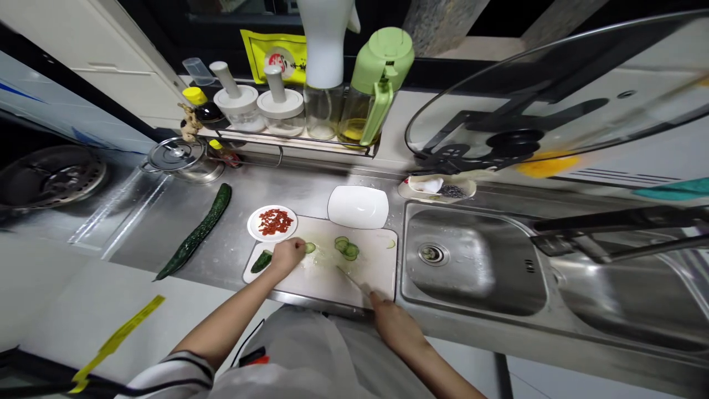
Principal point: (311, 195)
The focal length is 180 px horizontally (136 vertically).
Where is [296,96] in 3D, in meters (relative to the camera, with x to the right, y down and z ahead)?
(-0.025, -0.220, 0.293)

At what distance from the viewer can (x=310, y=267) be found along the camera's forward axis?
0.480 meters

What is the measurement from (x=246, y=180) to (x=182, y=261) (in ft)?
1.240

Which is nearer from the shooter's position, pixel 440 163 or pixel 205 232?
pixel 440 163

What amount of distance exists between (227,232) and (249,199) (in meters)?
0.155

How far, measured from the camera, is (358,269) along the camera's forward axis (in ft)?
1.552

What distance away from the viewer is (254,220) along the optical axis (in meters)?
0.532

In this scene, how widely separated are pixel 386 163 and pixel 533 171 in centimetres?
31.7

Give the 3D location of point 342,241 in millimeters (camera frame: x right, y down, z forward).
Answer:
(90, 172, 506)

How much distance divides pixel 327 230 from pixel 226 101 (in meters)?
0.457

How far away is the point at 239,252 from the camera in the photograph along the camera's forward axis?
0.518m

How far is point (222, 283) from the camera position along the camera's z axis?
0.482 metres

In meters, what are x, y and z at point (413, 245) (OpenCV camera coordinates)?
(0.401, 0.260, 0.691)

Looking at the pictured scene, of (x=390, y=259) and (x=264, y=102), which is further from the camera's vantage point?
(x=390, y=259)

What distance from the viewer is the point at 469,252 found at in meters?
0.673

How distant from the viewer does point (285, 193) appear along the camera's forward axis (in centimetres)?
60.1

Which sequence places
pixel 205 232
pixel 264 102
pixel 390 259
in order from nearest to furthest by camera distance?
pixel 264 102 → pixel 390 259 → pixel 205 232

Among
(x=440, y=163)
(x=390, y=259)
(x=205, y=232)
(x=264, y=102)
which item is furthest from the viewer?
(x=205, y=232)

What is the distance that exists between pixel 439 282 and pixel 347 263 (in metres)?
0.424

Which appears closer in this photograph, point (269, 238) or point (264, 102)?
point (264, 102)

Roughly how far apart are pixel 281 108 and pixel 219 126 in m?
0.159

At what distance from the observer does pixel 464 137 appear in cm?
38.5

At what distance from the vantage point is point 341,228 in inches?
20.64
